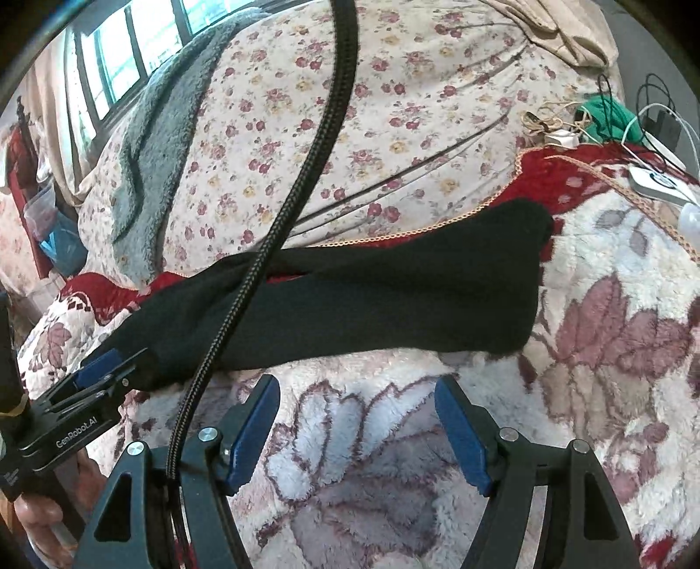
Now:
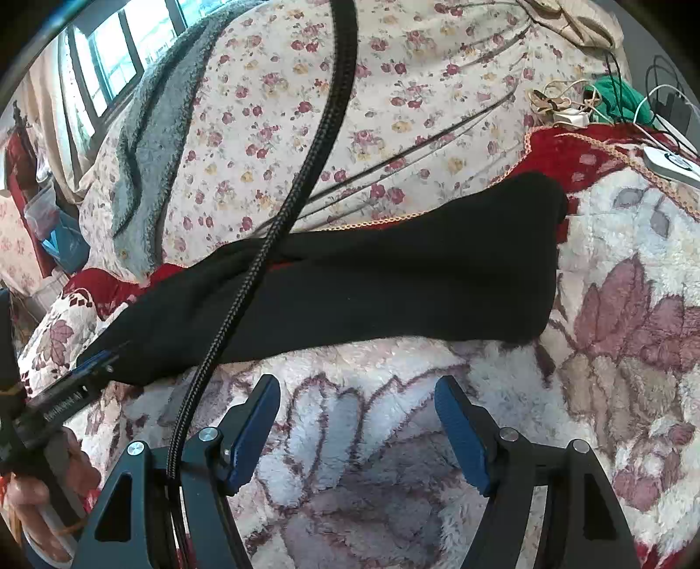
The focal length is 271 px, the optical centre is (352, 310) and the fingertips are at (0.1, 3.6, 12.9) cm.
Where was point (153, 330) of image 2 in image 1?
[159, 337]
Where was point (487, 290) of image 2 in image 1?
[475, 306]
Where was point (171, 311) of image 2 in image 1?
[174, 320]
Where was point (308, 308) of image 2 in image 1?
[311, 320]
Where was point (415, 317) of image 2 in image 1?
[410, 331]
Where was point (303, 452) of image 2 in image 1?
[310, 450]
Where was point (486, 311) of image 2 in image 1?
[473, 325]
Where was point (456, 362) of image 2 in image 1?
[446, 371]
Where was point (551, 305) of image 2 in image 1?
[534, 319]
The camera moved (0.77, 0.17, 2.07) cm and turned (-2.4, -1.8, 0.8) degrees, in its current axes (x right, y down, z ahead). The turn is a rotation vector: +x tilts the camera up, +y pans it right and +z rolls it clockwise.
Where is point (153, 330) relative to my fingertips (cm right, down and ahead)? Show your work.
In image 1: (159, 337)
Lens distortion: too large to triangulate
Depth by eye ~ 25.7 cm
Right of the camera ~ -23.5 cm
Down from the camera ~ 2.4 cm
Offset = (right, down, depth) - fingertips = (-23.5, 2.4, 25.7) - (0.1, 3.6, 12.9) = (-23.6, -1.2, 12.8) cm
Between the fingers? no
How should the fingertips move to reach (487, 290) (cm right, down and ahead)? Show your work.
In image 1: (475, 306)
Lens distortion: small
Corrected for the turn = (475, 306) rotated by (2.4, 1.8, -0.8) degrees = (485, 293)
Parallax in y = 293 - 290 = 3 px, too small to triangulate
Depth by eye ~ 17.1 cm
Right of the camera ~ 9.4 cm
Down from the camera ~ -1.4 cm
Offset = (right, down, depth) - fingertips = (9.4, -1.4, 17.1) - (0.1, 3.6, 12.9) = (9.3, -5.0, 4.2) cm
Between the fingers? no
